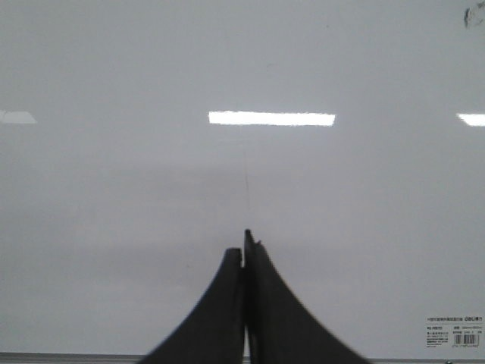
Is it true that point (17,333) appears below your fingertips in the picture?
Yes.
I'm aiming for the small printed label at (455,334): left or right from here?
For the small printed label at (455,334), it's right.
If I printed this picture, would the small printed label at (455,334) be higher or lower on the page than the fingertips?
The small printed label at (455,334) is lower in the picture.
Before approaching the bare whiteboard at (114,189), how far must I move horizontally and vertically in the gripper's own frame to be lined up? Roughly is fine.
Move 4in left and 2in down.
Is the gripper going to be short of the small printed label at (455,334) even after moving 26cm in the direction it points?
no
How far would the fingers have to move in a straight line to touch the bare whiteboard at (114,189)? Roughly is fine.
About 9in straight-line.
